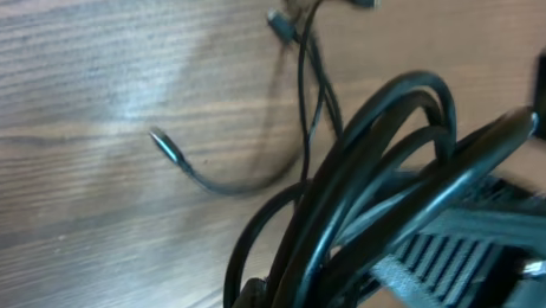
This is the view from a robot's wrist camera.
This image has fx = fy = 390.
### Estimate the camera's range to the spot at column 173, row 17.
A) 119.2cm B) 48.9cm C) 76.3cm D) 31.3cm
D

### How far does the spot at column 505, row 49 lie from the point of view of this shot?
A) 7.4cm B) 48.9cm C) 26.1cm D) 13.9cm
B

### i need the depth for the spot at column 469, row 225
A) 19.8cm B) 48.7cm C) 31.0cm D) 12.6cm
D

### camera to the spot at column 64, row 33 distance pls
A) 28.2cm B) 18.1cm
A

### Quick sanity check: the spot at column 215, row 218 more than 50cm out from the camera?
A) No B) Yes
A

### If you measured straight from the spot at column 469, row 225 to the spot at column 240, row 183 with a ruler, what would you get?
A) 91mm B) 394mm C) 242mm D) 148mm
C

